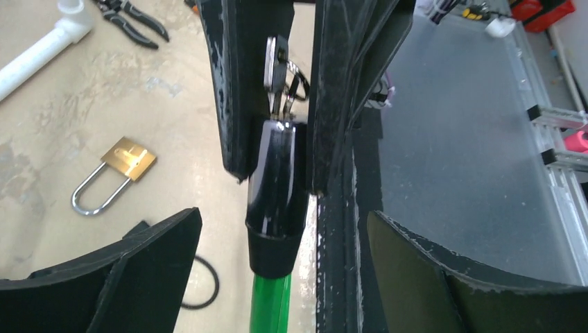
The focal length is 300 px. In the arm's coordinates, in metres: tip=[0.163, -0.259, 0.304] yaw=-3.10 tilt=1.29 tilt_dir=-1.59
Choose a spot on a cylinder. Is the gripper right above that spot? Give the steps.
Cylinder: at (276, 195)
Going straight down, the gripper lands at: (282, 217)
Offset right in the picture ≈ -0.011 m
Offset up in the picture ≈ -0.009 m (measured in the arm's xy plane; from this camera angle, the point appears above the landing spot)
Picture right, in the arm's axes = (cos(yaw), sin(yaw)) = (cos(-3.10), sin(-3.10)) = (-0.999, -0.042)
Picture up, in the arm's axes = (-sin(yaw), cos(yaw)) = (0.042, -0.999)
Move = offset right × picture right + offset up × picture up = -0.011 × (-0.999, -0.042) + (-0.009) × (0.042, -0.999) = (0.011, 0.009) m
Target = tip + move = (0.163, -0.259) + (0.011, 0.009) = (0.174, -0.250) m
Distance to move = √(0.011² + 0.009²) = 0.014 m
Lined up (within 0.02 m)? 0.014 < 0.02, so yes
